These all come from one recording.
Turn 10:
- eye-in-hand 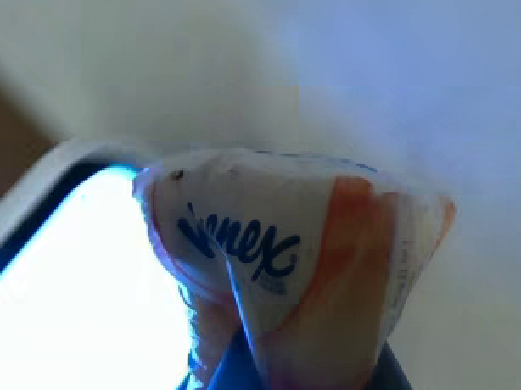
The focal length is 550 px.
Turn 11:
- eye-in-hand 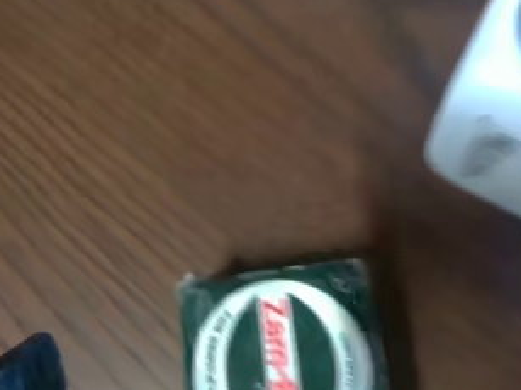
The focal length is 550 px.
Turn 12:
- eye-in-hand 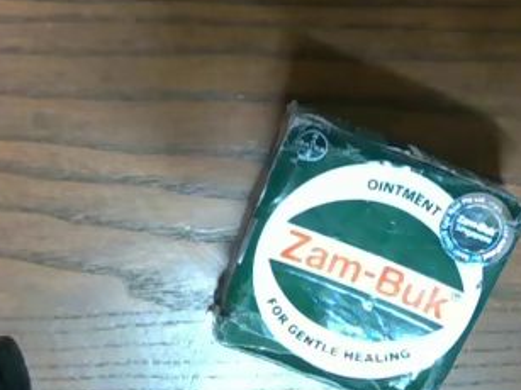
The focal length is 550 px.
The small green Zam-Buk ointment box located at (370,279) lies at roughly 14 centimetres from the camera.
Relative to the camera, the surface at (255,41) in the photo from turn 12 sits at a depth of 15 centimetres.
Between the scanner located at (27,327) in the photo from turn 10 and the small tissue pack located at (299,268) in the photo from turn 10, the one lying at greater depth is the scanner.
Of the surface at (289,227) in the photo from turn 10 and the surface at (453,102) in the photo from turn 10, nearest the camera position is the surface at (289,227) in the photo from turn 10.
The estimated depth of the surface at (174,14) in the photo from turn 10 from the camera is 21 centimetres.
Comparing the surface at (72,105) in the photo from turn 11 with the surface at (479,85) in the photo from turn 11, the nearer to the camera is the surface at (479,85) in the photo from turn 11.
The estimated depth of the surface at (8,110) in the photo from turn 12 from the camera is 16 centimetres.
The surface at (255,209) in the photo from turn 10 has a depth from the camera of 8 centimetres.
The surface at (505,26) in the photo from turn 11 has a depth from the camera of 14 centimetres.
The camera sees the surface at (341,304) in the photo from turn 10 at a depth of 7 centimetres.
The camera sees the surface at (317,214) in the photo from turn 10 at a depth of 7 centimetres.
